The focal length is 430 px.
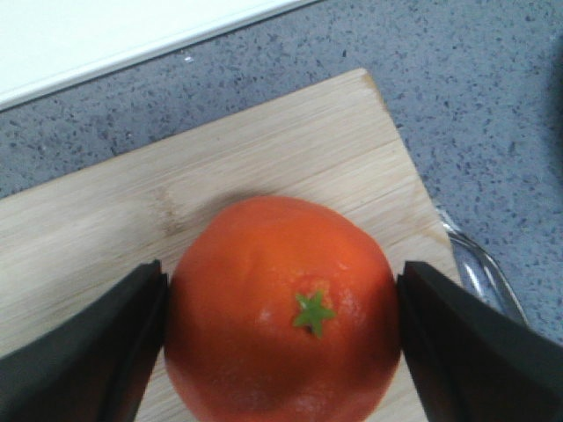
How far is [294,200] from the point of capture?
0.411 ft

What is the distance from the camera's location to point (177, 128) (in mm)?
181

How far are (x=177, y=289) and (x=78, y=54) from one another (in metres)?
0.118

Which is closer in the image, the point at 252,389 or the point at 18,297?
the point at 252,389

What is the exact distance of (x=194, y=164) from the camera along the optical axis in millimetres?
164

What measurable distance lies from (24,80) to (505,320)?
18.0 cm

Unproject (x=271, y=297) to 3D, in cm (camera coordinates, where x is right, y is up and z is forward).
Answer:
(-0.2, -2.4, 9.6)

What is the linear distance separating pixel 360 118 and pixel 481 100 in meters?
0.071

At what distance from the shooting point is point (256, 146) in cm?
17.0

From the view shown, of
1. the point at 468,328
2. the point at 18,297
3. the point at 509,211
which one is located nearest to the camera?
the point at 468,328

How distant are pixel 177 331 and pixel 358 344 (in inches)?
1.72

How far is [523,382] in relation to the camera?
0.214 ft

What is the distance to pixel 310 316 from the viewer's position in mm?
95

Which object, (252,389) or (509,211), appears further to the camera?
(509,211)

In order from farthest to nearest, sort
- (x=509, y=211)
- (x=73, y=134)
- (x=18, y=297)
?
(x=509, y=211) → (x=73, y=134) → (x=18, y=297)

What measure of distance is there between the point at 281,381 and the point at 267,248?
29mm

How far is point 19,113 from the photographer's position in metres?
0.172

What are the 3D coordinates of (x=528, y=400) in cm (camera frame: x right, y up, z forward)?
(3.7, -3.1, 6.5)

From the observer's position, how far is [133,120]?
179 millimetres

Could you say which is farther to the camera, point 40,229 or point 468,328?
point 40,229

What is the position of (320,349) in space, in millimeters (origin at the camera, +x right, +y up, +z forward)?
(8, -34, 94)

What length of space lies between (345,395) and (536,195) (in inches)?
6.15

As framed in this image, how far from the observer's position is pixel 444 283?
3.80 inches
